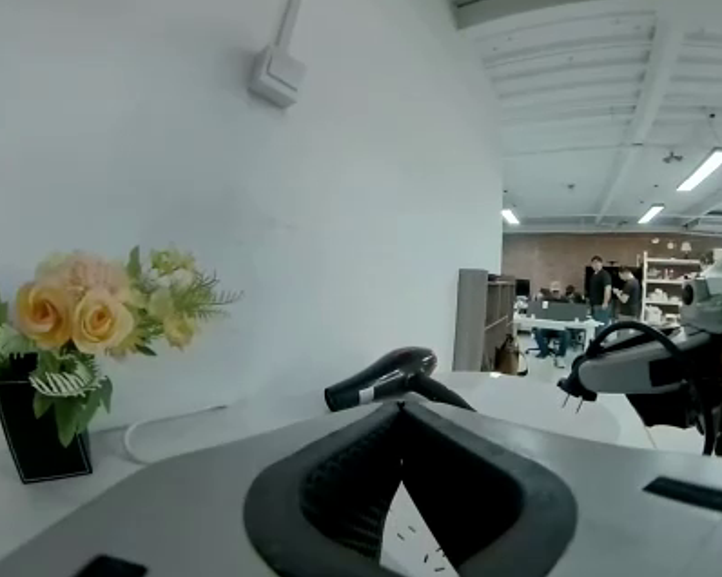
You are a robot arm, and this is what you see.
Tell me how much more distant the spot at (525, 291) is than the spot at (347, 309).
Approximately 336.4 cm

What's the range from the camera to the dryer at (383, 380)?
Approximately 48.9 cm

How far into the scene is the spot at (592, 254), counting from the camera?
Approximately 353.6 cm

Could you estimate how far the spot at (338, 167) is from the camera?
Approximately 60.9 cm

From this vantage point, how far off is the spot at (234, 127)?
Approximately 41.1 cm

From where this photo was taken, how far away is the spot at (545, 349)?
Approximately 350.7 cm

How far away from the viewer does the spot at (434, 31) sit?
Approximately 94.2 cm

